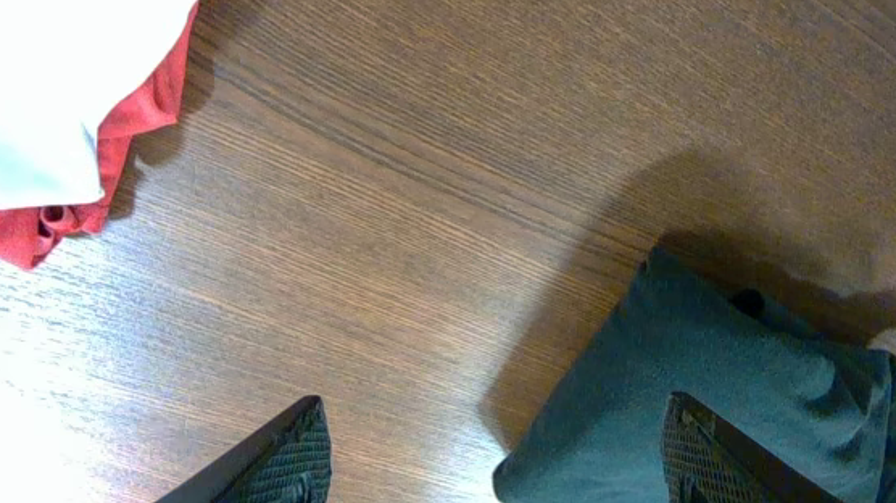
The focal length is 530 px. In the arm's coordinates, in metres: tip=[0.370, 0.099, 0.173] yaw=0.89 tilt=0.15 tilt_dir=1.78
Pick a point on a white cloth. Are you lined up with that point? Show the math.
White cloth: pixel (87, 4)
Going straight down, the gripper lands at: (463, 183)
Gap right in the image: about -0.139 m
Gap up in the image: about 0.081 m
Image right, in the arm's axes = (cos(yaw), sin(yaw)) = (cos(0.89), sin(0.89)) = (0.629, 0.777)
Image up, in the arm's axes = (-sin(yaw), cos(yaw)) = (-0.777, 0.629)
Move = gap right * image right + gap up * image up = -0.139 * (0.629, 0.777) + 0.081 * (-0.777, 0.629) = (-0.150, -0.057) m
Target = tip + move = (0.370, 0.099) + (-0.150, -0.057) = (0.220, 0.042) m
Length of the move = sqrt((-0.150)^2 + (-0.057)^2) = 0.160 m
Lined up (within 0.02 m)? 0.160 >= 0.02, so no
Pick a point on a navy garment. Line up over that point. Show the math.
Navy garment: pixel (879, 428)
Going straight down, the gripper lands at: (463, 183)
Gap right in the image: about 0.228 m
Gap up in the image: about -0.132 m
Image right, in the arm's axes = (cos(yaw), sin(yaw)) = (cos(0.89), sin(0.89)) = (0.629, 0.777)
Image up, in the arm's axes = (-sin(yaw), cos(yaw)) = (-0.777, 0.629)
Move = gap right * image right + gap up * image up = 0.228 * (0.629, 0.777) + (-0.132) * (-0.777, 0.629) = (0.246, 0.094) m
Target = tip + move = (0.370, 0.099) + (0.246, 0.094) = (0.616, 0.193) m
Length of the move = sqrt(0.246^2 + 0.094^2) = 0.263 m
Lined up before moving (within 0.02 m)? 0.263 >= 0.02, so no
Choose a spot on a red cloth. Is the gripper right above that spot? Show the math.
Red cloth: pixel (23, 232)
Going straight down, the gripper lands at: (463, 183)
Gap right in the image: about -0.193 m
Gap up in the image: about -0.011 m
Image right, in the arm's axes = (cos(yaw), sin(yaw)) = (cos(0.89), sin(0.89)) = (0.629, 0.777)
Image up, in the arm's axes = (-sin(yaw), cos(yaw)) = (-0.777, 0.629)
Move = gap right * image right + gap up * image up = -0.193 * (0.629, 0.777) + (-0.011) * (-0.777, 0.629) = (-0.113, -0.157) m
Target = tip + move = (0.370, 0.099) + (-0.113, -0.157) = (0.257, -0.058) m
Length of the move = sqrt((-0.113)^2 + (-0.157)^2) = 0.193 m
Lined up (within 0.02 m)? 0.193 >= 0.02, so no
